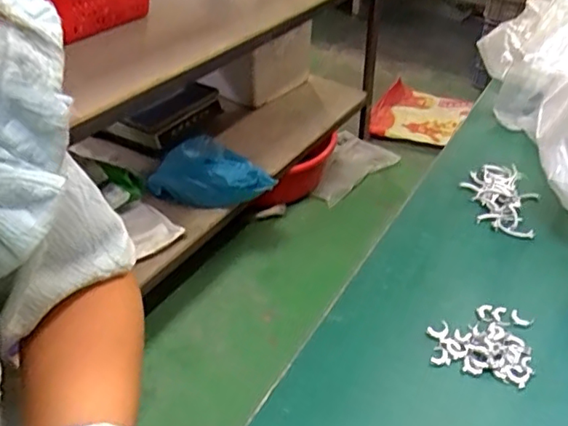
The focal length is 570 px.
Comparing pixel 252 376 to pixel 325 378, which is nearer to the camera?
pixel 325 378

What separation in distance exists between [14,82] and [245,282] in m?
1.207

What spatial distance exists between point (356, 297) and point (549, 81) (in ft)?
1.152

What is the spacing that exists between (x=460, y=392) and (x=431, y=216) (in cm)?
16.9

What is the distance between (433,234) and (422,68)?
2.001 meters

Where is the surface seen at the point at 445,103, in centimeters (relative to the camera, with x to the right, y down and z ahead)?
(60.0, -40.7, 208.2)

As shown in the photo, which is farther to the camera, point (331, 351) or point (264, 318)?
point (264, 318)

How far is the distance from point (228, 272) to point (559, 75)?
1017 mm

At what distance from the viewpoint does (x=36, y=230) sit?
248 millimetres

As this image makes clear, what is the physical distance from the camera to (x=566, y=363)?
366mm

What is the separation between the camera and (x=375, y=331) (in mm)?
387

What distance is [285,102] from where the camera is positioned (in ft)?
5.728

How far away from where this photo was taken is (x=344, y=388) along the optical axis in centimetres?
35.2

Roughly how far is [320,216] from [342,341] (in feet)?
4.178

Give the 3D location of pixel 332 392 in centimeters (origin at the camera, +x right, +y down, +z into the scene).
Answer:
(3.0, 11.1, 34.9)

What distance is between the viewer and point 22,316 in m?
0.314

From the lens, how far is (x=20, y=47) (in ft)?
0.807

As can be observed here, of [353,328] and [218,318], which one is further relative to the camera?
[218,318]

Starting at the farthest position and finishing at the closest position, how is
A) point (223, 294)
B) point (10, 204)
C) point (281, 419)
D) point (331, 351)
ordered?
point (223, 294)
point (331, 351)
point (281, 419)
point (10, 204)

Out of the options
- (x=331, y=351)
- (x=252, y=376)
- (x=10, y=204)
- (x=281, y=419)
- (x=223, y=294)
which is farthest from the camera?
(x=223, y=294)

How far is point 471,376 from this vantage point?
0.357 metres

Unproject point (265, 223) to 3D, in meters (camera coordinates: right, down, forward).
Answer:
(-0.051, 0.030, 1.619)

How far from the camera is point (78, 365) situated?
319mm
